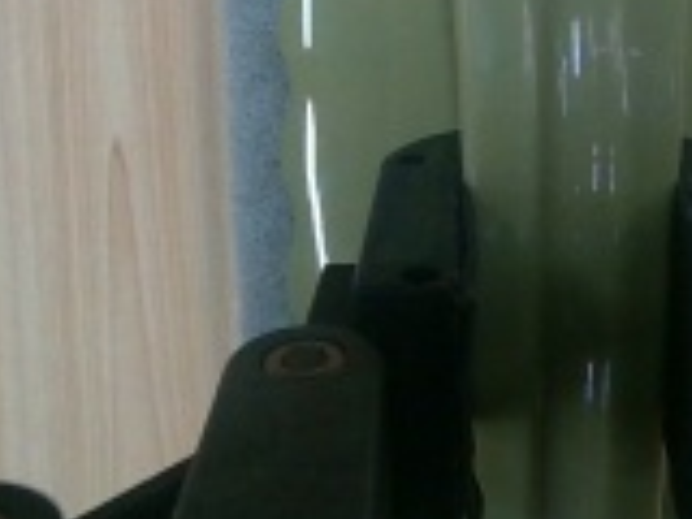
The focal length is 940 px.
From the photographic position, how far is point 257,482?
6.3 centimetres

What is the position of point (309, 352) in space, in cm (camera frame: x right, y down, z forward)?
(-0.3, 0.7, 7.8)

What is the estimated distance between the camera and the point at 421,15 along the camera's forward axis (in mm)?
108

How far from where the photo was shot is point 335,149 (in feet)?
0.393

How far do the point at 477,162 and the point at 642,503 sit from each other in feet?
0.127

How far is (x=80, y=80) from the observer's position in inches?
9.29

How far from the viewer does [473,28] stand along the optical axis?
0.297 ft

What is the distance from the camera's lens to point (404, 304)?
0.077 metres

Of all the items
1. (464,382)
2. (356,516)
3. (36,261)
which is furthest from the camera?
(36,261)

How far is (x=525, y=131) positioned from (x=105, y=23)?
0.537 ft

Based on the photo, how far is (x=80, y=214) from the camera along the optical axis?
9.60 inches

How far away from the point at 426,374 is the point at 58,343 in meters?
0.194

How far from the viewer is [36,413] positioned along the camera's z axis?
264mm

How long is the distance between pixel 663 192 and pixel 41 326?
0.659 ft

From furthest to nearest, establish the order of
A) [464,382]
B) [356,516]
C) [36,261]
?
[36,261]
[464,382]
[356,516]

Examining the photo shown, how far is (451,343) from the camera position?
0.078 m

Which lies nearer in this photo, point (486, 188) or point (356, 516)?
point (356, 516)

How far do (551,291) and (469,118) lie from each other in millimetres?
19

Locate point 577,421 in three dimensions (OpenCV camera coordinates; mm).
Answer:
(23, 16, 93)

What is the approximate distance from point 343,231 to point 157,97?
11.6 cm

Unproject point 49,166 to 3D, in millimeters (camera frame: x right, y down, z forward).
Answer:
(-73, -24, 246)
